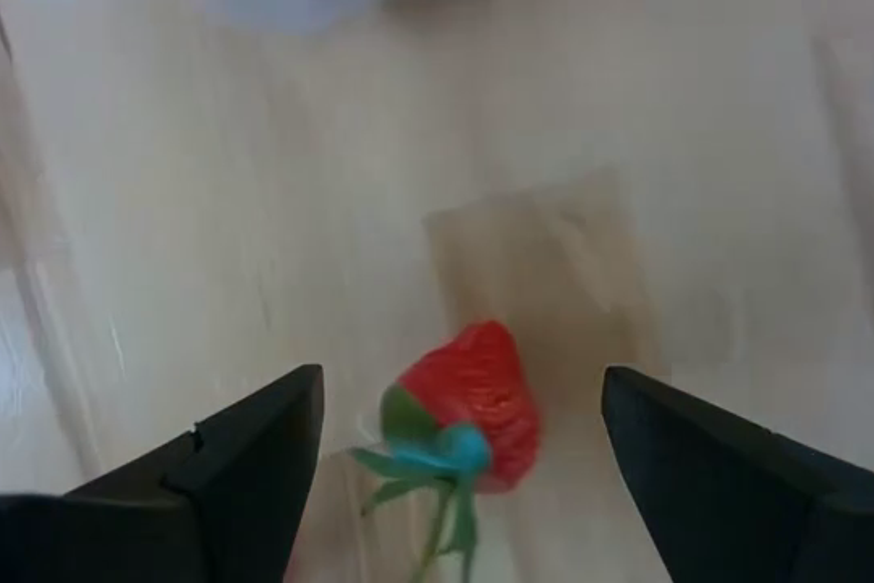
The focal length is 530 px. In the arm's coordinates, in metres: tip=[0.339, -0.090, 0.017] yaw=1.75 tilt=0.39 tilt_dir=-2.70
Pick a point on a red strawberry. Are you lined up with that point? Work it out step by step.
Red strawberry: pixel (465, 407)
Spot straight below the gripper: (465, 388)
Offset right in the picture ≈ 0.001 m
Offset up in the picture ≈ -0.002 m
Picture right, in the arm's axes = (cos(yaw), sin(yaw)) = (cos(1.75), sin(1.75)) = (-0.178, 0.984)
Picture up, in the arm's axes = (-sin(yaw), cos(yaw)) = (-0.984, -0.178)
Move = offset right · picture right + offset up · picture up = 0.001 · (-0.178, 0.984) + (-0.002) · (-0.984, -0.178) = (0.002, 0.001) m
Goal = tip + move = (0.339, -0.090) + (0.002, 0.001) = (0.341, -0.089) m
Distance to move = √(0.002² + 0.001²) = 0.002 m
Lined up (within 0.02 m)? 0.002 < 0.02, so yes
